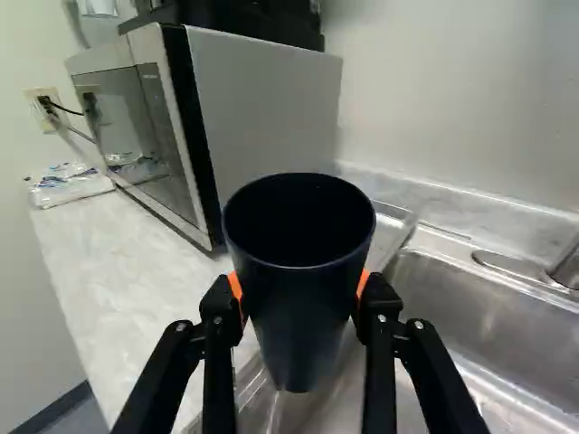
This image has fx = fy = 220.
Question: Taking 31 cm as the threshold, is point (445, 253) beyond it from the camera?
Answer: Yep.

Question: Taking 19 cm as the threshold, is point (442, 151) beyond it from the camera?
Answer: Yep.

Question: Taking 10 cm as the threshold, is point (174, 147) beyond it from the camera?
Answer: Yep.

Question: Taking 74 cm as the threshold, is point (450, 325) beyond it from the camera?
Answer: Nope.

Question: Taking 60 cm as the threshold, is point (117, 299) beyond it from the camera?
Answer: Nope.

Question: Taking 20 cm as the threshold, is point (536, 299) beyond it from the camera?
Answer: Yep.

